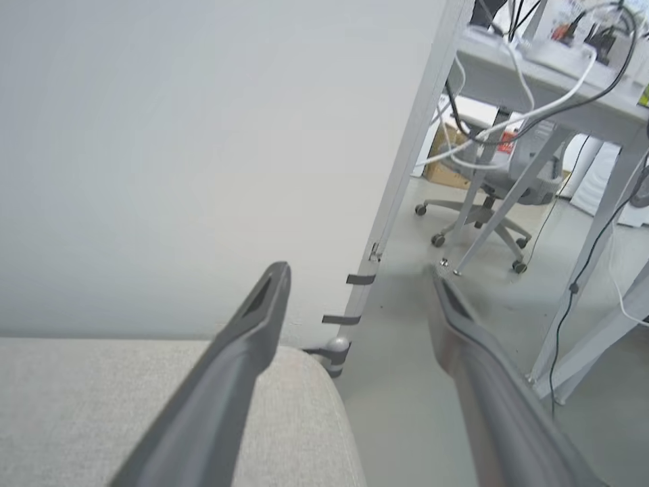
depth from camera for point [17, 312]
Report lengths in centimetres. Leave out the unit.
52.6
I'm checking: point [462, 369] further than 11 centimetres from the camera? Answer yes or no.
No
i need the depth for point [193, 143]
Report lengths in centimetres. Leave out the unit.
41.6
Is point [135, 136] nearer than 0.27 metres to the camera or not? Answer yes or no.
No
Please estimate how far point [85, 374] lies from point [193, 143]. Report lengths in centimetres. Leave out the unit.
27.8
